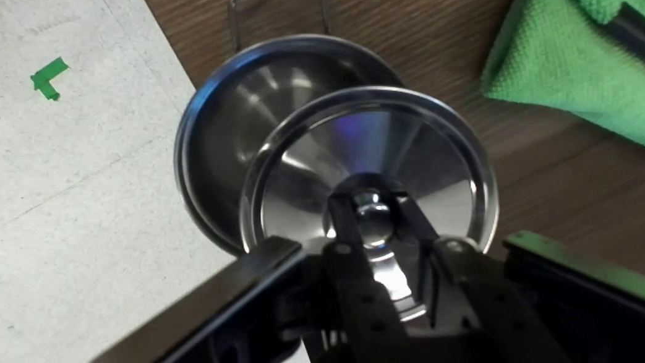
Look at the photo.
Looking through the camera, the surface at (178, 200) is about 910 mm away.
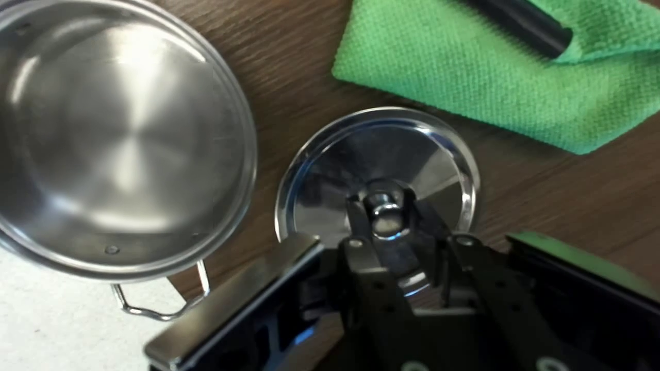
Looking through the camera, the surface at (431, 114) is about 161 mm away.
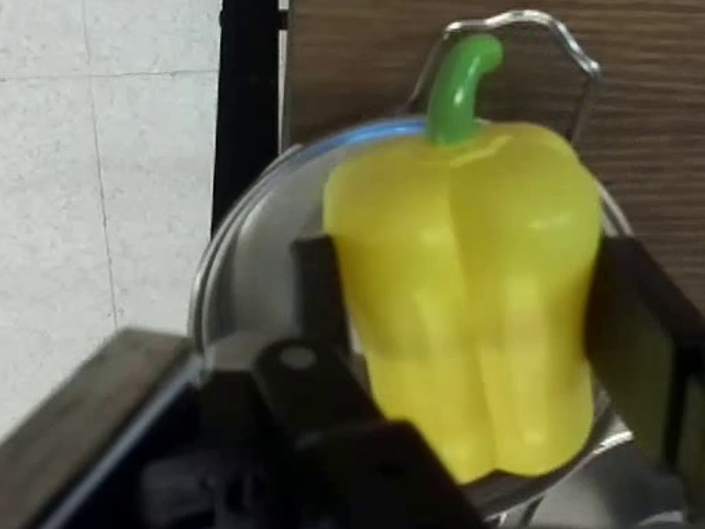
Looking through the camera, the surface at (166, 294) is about 971 mm away.
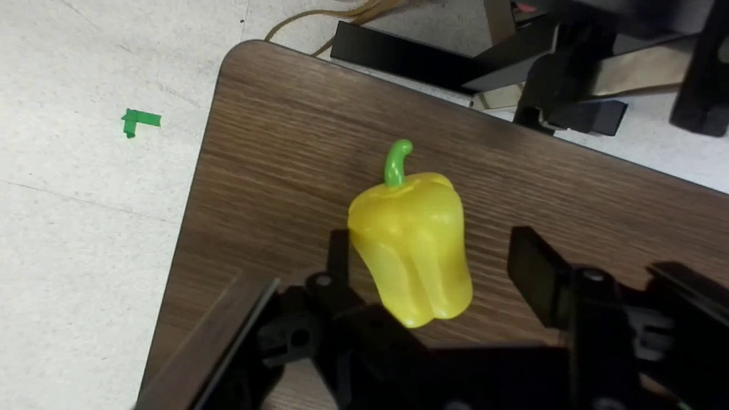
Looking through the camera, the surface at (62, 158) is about 838 mm away.
